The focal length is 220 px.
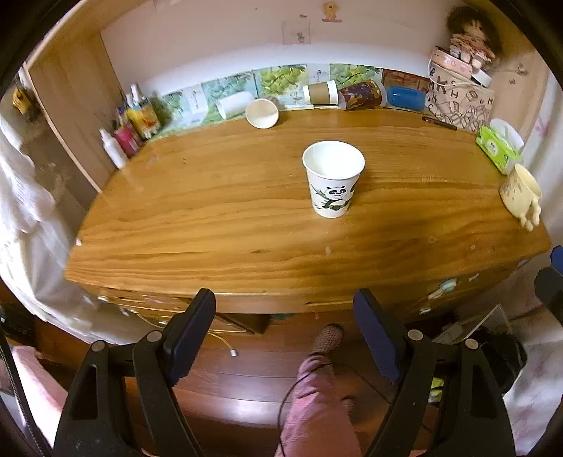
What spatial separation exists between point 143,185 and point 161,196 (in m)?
0.091

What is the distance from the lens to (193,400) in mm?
744

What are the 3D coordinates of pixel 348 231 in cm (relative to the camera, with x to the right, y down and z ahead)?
(9.0, -0.4, 28.2)

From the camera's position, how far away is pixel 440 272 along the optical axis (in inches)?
9.07

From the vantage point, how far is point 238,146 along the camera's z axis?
42.2 centimetres

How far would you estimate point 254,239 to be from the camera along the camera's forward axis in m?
0.292

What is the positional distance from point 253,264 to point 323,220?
113 millimetres

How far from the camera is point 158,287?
0.268 meters

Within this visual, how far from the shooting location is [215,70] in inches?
18.06

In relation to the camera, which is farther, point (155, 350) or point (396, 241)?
point (396, 241)

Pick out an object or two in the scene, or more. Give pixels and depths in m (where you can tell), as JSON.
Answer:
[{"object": "tissue box", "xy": [497, 148]}, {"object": "cream mug", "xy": [520, 195]}, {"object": "blue case", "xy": [404, 97], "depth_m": 0.438}, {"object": "doll", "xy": [471, 44]}, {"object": "back wall", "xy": [234, 50]}, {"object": "wooden desk", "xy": [210, 225], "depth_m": 0.315}]

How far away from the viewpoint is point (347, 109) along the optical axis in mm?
462

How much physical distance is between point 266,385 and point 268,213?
827 millimetres

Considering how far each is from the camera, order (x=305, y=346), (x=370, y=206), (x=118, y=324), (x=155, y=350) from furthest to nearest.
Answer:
(x=305, y=346), (x=118, y=324), (x=370, y=206), (x=155, y=350)

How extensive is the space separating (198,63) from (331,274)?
631 millimetres

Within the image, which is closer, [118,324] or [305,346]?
[118,324]

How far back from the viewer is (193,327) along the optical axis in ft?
0.265

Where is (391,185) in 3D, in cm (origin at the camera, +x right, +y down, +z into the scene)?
(18.1, -8.2, 31.9)
